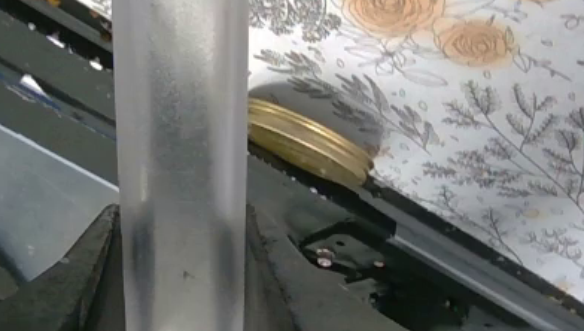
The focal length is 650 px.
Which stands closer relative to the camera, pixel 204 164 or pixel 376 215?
pixel 204 164

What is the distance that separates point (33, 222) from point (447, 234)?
14.14 inches

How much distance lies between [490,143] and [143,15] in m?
0.274

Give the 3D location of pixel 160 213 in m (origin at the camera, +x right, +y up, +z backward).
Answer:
(-0.025, -0.009, -0.118)

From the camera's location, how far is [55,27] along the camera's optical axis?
1.136 feet

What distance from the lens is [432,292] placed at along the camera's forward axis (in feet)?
1.552

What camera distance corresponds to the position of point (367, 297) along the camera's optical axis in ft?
1.591

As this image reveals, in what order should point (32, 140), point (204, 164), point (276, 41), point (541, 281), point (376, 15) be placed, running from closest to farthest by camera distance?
point (204, 164), point (376, 15), point (276, 41), point (32, 140), point (541, 281)

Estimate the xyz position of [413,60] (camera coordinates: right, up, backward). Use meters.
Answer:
(0.054, 0.049, -0.308)

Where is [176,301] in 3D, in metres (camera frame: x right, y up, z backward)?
(-0.023, -0.026, -0.125)

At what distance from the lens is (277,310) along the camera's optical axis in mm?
87

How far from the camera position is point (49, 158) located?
0.457m

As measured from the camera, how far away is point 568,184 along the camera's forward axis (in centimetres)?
36.4

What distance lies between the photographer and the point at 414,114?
340mm

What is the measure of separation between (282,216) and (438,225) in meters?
0.103

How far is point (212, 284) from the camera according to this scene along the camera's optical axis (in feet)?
0.409

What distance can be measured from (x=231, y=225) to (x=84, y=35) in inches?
10.67

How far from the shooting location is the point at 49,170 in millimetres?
473

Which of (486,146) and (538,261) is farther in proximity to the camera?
(538,261)

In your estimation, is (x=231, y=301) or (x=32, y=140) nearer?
(x=231, y=301)

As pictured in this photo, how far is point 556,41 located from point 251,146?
180 mm

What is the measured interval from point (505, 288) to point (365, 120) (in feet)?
0.711

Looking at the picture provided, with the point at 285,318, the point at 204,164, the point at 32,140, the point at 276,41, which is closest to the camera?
the point at 285,318
